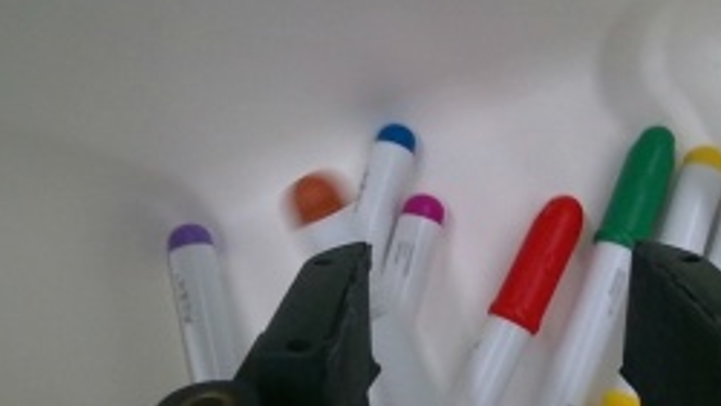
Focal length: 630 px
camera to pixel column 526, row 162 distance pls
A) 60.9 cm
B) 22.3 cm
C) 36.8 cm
B

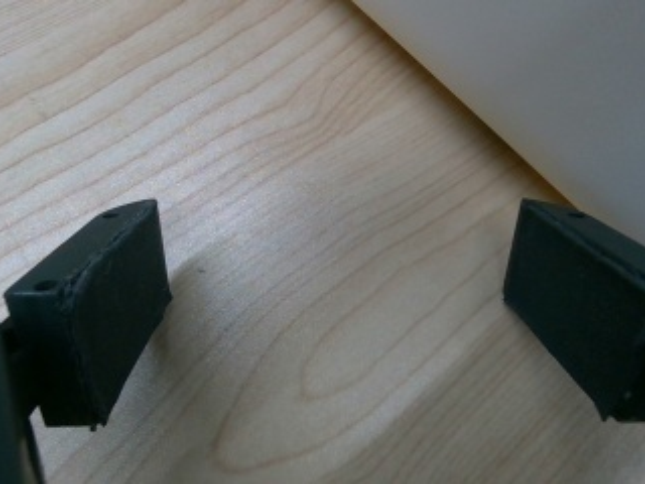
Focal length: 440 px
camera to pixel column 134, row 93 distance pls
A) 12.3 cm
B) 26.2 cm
A

